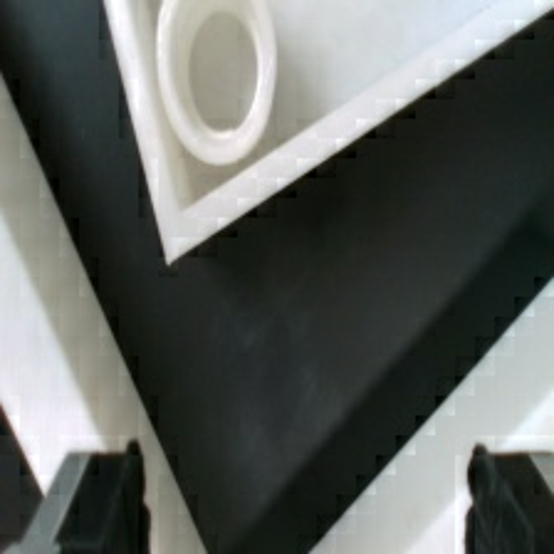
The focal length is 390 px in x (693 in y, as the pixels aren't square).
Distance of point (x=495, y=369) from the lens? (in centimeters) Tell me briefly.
Point (x=495, y=369) has a depth from the camera of 14.5 centimeters.
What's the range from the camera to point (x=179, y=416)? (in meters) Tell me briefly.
The range from the camera to point (x=179, y=416) is 0.145 meters.
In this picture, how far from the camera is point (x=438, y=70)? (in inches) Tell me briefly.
Measured from the camera, point (x=438, y=70) is 4.3 inches away.
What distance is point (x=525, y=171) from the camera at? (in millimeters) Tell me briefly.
Looking through the camera, point (x=525, y=171) is about 144 millimeters away.
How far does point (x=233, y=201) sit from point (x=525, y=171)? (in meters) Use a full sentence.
Measured in 3D, the distance from point (x=525, y=171) to point (x=233, y=201) is 0.109 meters.
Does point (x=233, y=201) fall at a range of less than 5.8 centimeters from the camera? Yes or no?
no
